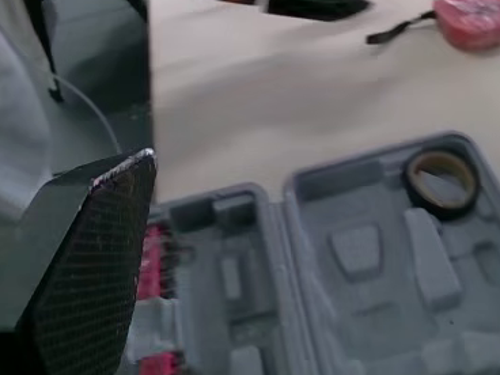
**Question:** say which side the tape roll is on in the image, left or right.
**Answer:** right

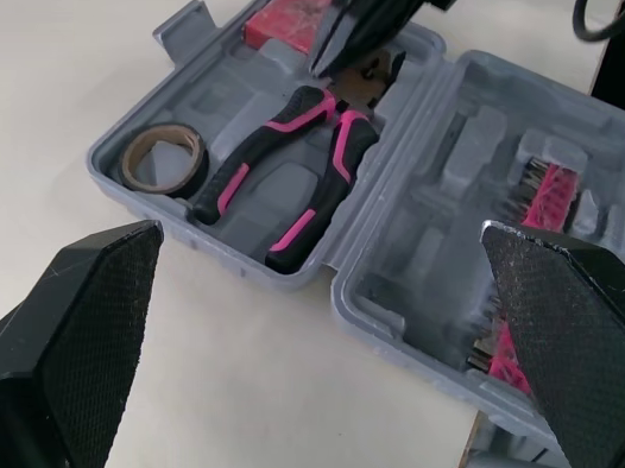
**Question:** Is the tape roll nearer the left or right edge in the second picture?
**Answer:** left

